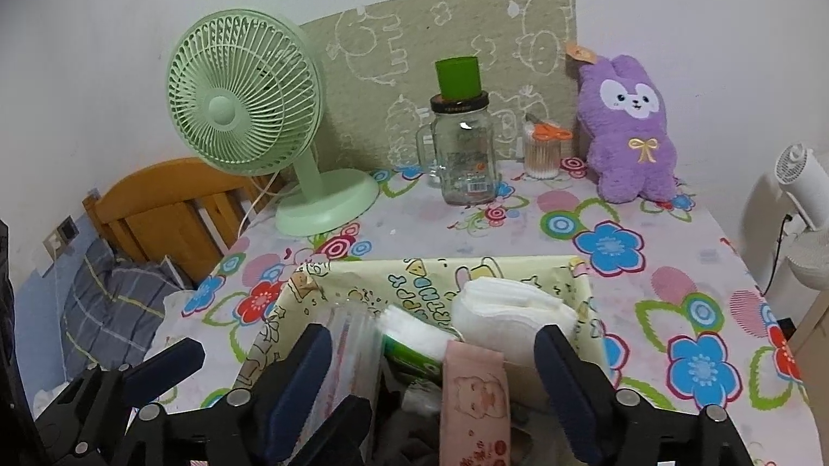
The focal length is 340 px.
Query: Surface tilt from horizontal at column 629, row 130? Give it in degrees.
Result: ~54 deg
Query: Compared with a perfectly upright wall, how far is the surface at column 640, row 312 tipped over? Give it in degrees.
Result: ~90 deg
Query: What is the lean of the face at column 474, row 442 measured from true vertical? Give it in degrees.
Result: ~57 deg
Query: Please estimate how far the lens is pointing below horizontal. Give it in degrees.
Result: ~35 deg
